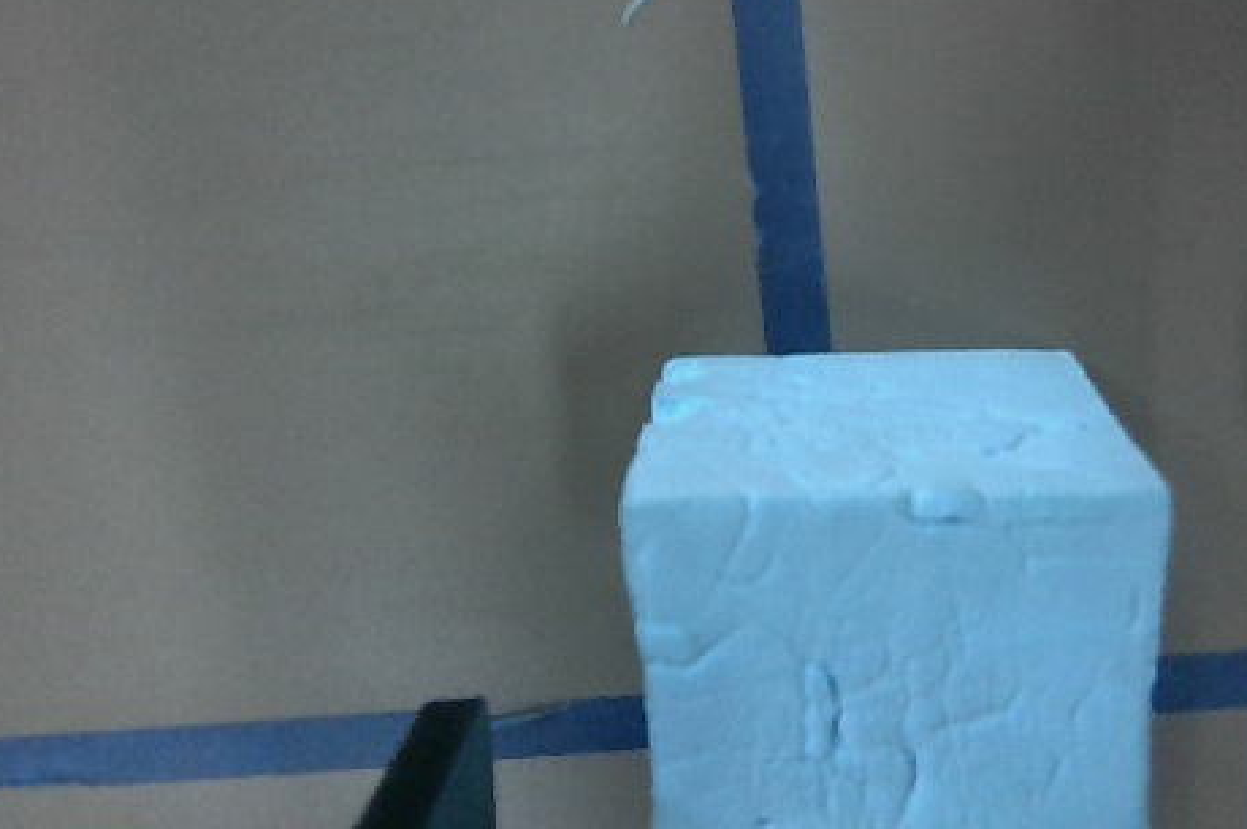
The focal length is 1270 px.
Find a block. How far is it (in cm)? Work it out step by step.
Position in the image: (898, 556)
Edges: (638, 633), (1156, 633)
Apparent span = 1156 - 638 = 518 px
Physical span ≈ 6.4 cm
Depth = focal length * physical span / apparent span = 1270 * 6.4 / 518 = 15.7 cm
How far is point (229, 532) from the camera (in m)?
0.211
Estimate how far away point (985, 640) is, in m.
0.156
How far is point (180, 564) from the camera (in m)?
0.212
